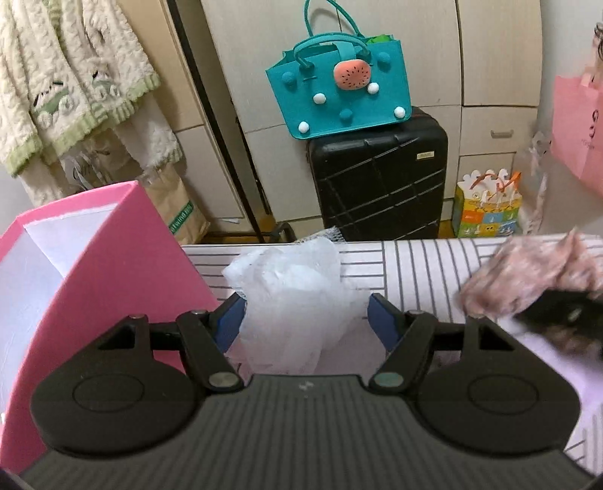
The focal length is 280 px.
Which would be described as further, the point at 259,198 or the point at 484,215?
the point at 259,198

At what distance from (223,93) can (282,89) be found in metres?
0.498

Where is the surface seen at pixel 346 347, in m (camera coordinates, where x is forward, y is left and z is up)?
(0.147, -0.024, -0.064)

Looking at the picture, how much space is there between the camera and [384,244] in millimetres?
196

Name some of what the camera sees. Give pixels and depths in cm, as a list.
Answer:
- pink box (113, 271): 9.3 cm

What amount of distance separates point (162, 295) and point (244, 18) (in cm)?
74.5

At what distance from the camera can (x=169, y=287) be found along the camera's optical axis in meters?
0.128

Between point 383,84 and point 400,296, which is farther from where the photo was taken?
point 383,84

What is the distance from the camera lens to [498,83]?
626mm

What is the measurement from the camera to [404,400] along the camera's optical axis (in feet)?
0.167

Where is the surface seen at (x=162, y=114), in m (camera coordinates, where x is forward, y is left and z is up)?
(0.852, 0.506, 0.427)

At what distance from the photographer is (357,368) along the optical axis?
0.449 feet

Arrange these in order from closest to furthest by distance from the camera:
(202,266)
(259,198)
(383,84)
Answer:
(202,266)
(383,84)
(259,198)

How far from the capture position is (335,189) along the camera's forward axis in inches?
26.35

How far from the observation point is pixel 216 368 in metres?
0.063

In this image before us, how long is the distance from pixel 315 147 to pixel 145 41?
0.714 m

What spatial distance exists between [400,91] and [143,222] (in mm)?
592

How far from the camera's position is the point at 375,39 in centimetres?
54.4
